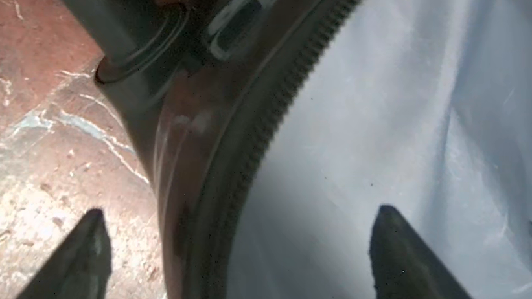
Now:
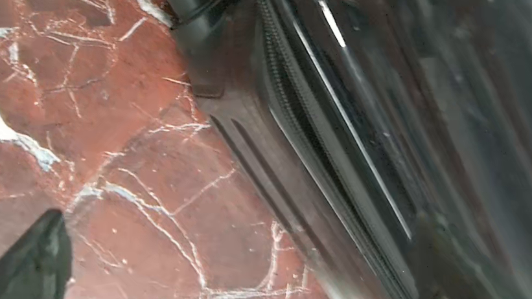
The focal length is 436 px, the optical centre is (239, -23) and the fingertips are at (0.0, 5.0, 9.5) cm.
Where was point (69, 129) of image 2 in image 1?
[3, 34]
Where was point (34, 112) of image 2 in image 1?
out of view
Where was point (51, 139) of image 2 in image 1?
out of view
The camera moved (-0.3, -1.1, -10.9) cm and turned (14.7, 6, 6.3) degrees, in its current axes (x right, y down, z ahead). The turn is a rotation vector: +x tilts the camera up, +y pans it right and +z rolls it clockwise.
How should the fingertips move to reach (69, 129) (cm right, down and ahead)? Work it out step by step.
Match in image 1: (3, 34)
Lens distortion: small
Corrected for the turn = (3, 34) rotated by (-14.7, -6, -6.3) degrees = (-67, 196)
Parallax in x = -67 - 69 = -136 px
Pixels from centre = -67 - 239 = -306 px
Depth = (focal length * move right - pixels from centre * move ahead) / parallax = (436 * (-0.3) - (-306) * (-10.9)) / (-136) = (-130.8 - 3335.4) / (-136) = -3466.2 / (-136) = 25.5 cm
Right of the camera ~ -10.0 cm
Down from the camera ~ 8.3 cm
From the fingertips = (right, down, depth) - fingertips = (-10.0, 8.3, 25.5) - (0.0, 5.0, 9.5) = (-10.0, 3.3, 16.0) cm
Would the fingertips close on that exact spot? no
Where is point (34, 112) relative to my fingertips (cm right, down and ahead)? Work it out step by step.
Match in image 1: out of view, so can't triangulate
Depth by eye ~ 24.9 cm
Right of the camera ~ -11.7 cm
Down from the camera ~ 7.2 cm
From the fingertips = (right, down, depth) - fingertips = (-11.7, 7.2, 24.9) - (0.0, 5.0, 9.5) = (-11.7, 2.2, 15.4) cm
Would the fingertips close on that exact spot? no
